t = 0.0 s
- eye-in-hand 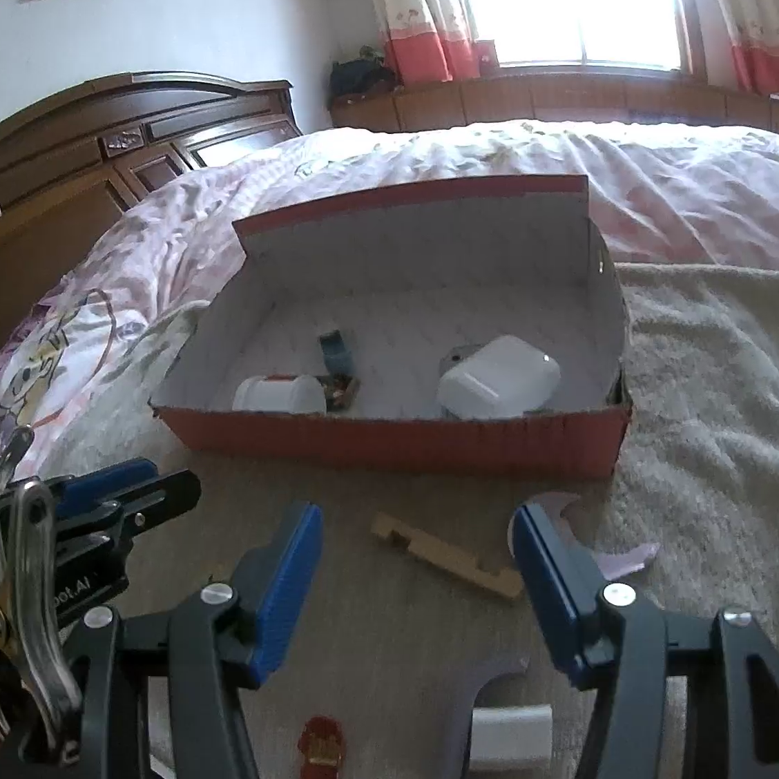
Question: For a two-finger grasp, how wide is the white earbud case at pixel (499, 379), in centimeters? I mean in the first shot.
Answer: 5.9 cm

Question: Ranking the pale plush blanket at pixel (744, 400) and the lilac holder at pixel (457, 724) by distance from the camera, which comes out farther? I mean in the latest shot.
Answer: The pale plush blanket

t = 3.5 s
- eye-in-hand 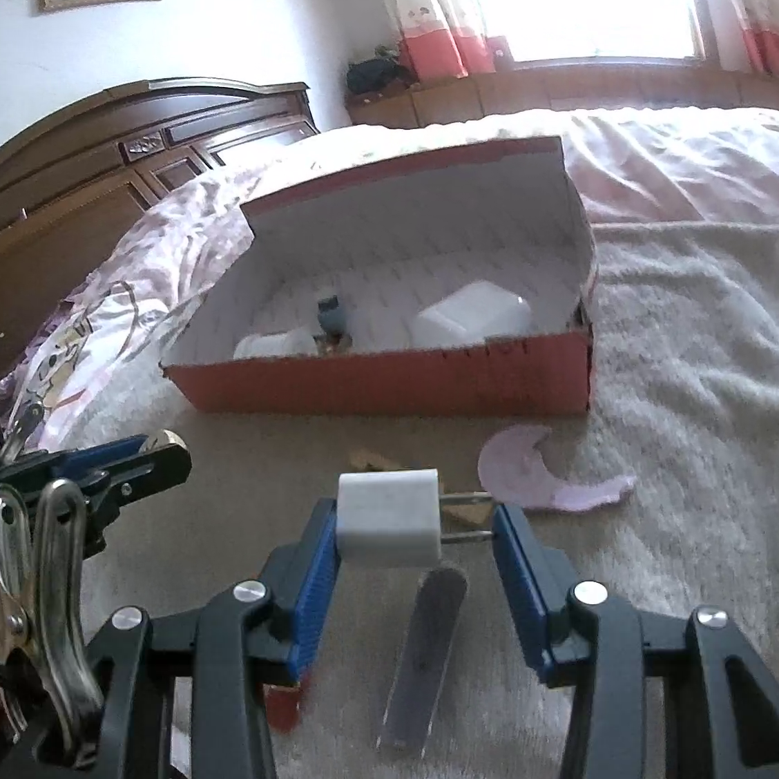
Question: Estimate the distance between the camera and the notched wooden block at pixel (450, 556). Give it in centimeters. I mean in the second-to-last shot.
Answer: 17.5 cm

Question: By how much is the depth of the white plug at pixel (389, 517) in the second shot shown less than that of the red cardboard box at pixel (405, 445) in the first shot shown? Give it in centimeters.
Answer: 8.9 cm

